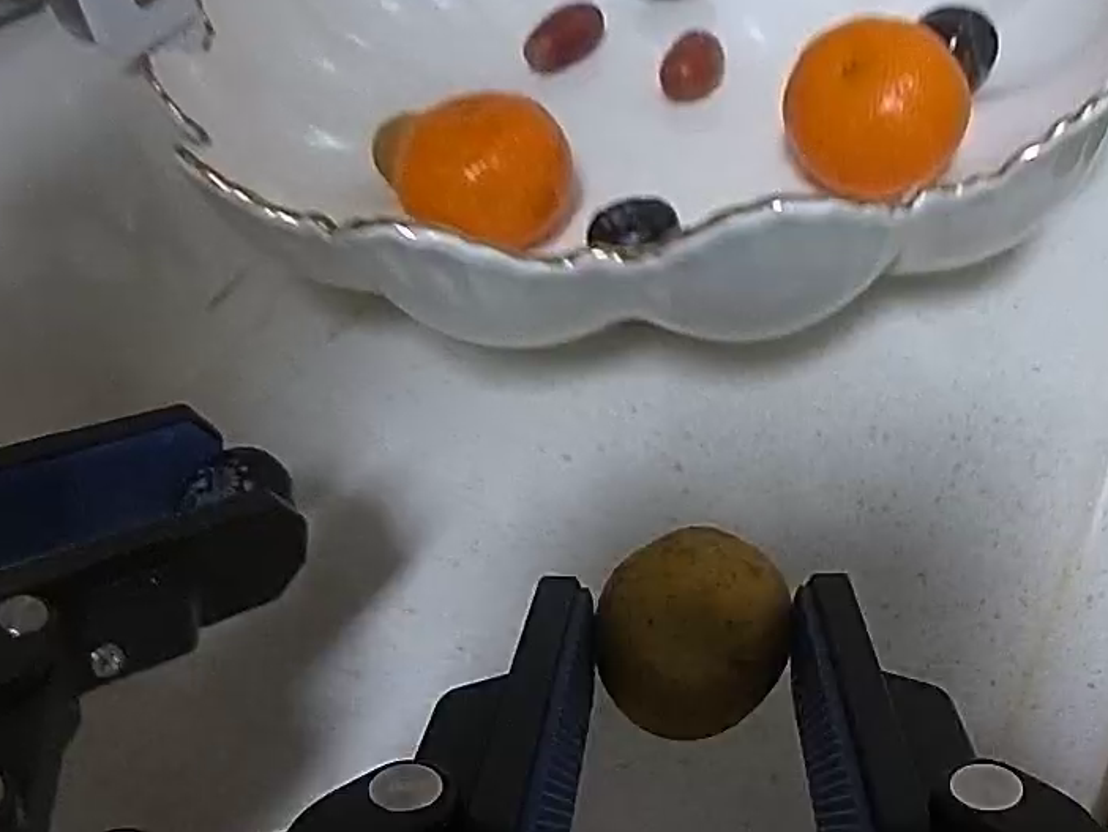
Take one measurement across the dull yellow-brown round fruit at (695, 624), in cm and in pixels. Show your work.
True span ≈ 2.8 cm
Opposite edges: (695, 526), (695, 741)
Span in the image = 741 − 526 = 215 px
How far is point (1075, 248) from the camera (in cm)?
23.9
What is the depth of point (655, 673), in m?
0.115
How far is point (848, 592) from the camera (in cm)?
11.6
